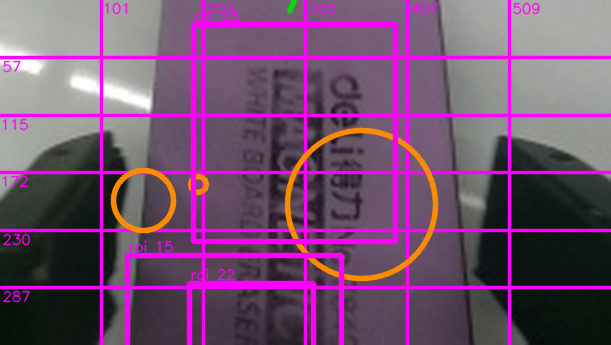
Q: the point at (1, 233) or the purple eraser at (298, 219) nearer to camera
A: The point at (1, 233)
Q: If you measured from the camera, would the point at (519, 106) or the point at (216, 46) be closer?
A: The point at (216, 46)
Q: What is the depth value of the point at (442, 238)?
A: 9.6 cm
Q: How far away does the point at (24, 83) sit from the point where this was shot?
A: 13.2 cm
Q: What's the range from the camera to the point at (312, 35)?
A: 11.2 cm
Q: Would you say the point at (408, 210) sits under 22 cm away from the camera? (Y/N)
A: Y
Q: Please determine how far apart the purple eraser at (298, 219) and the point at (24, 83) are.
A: 7.4 cm
